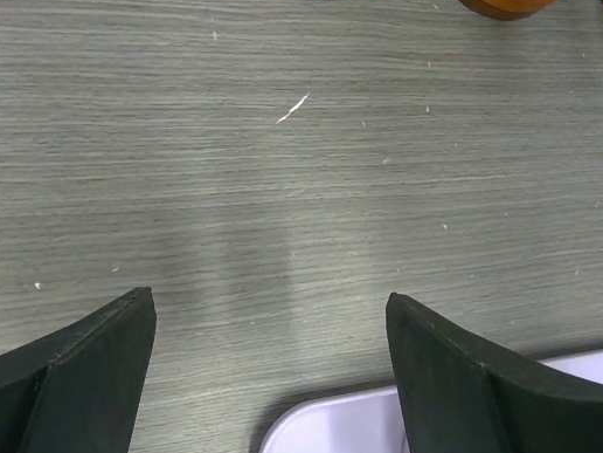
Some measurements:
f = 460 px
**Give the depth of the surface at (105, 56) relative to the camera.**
0.227 m

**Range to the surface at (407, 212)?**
0.272 m

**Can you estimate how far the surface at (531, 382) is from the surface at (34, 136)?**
0.228 m

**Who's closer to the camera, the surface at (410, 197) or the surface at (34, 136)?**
The surface at (34, 136)

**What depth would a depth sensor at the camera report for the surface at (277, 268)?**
0.247 m

